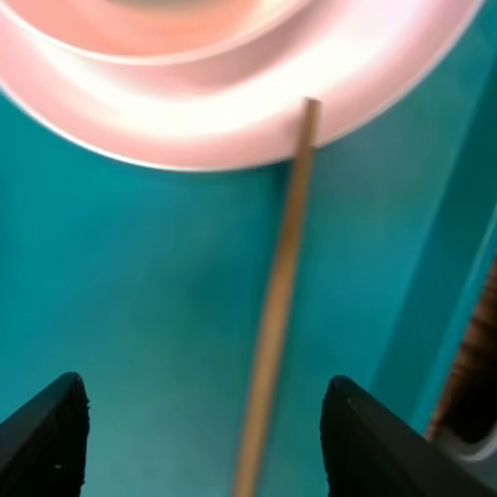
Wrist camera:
(1) Which way is the chopstick seen at (273, 327) from the gripper, left or right? Format: JSON
Solution: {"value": "right"}
(2) How far must you still advance to be level with the chopstick seen at (273, 327) (cm)? A rough figure will do. Format: JSON
Solution: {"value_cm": 7}
